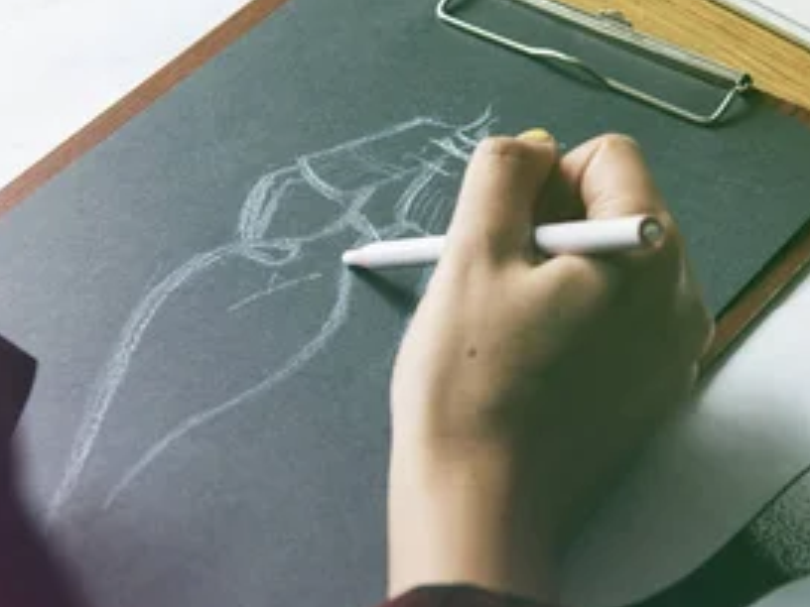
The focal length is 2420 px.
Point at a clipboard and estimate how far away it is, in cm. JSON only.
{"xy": [284, 334], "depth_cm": 76.7}
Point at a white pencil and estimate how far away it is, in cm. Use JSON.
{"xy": [540, 242], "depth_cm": 73.9}
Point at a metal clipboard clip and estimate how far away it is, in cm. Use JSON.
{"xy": [606, 34], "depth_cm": 85.2}
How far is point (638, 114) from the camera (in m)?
0.83
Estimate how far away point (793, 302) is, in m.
0.78
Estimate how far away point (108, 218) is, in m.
0.81
